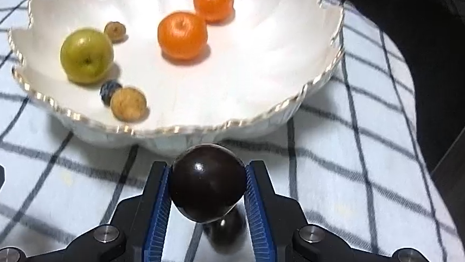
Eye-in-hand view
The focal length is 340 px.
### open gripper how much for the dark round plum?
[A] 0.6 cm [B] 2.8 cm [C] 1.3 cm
[B]

